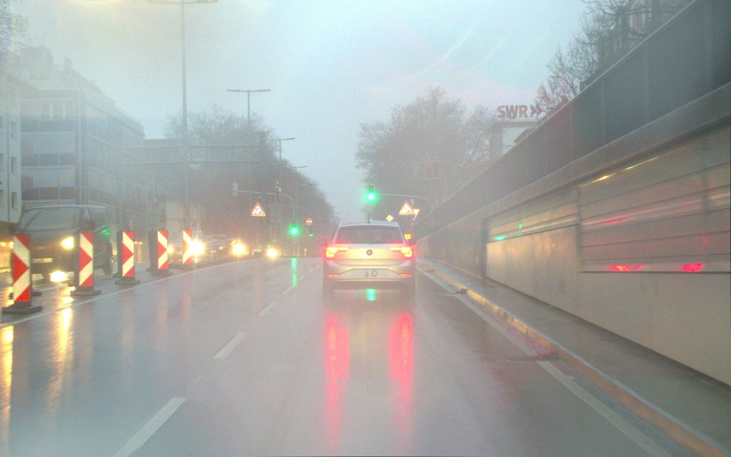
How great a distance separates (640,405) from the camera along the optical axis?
10.2m

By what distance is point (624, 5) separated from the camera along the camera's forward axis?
1570 inches

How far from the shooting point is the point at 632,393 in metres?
10.7

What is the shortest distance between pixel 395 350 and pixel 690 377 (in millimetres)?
11730

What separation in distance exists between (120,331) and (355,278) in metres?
4.98

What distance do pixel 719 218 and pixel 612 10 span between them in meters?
31.6

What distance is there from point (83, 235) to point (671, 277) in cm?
1504

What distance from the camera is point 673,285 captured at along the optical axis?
1164 centimetres

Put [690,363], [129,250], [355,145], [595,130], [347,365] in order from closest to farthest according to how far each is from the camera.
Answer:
[690,363], [595,130], [347,365], [129,250], [355,145]

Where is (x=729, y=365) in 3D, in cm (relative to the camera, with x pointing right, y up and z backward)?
(271, -104, -965)

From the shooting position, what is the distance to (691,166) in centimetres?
1105

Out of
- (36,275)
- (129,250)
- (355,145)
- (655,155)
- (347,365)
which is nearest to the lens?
(655,155)

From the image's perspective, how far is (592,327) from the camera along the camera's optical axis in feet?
53.0

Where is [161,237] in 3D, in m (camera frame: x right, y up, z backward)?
(-5.30, -0.37, -34.32)

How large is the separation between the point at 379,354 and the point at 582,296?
669 cm

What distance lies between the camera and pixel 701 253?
1066cm

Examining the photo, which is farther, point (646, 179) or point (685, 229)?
point (646, 179)

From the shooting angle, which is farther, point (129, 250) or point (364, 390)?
point (129, 250)

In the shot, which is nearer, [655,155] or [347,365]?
[655,155]

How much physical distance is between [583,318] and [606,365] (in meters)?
4.46

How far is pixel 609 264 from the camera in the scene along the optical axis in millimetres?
14747

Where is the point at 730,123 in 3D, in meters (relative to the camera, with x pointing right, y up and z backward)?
(2.64, 0.71, -9.37)

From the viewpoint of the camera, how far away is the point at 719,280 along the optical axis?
34.9 ft
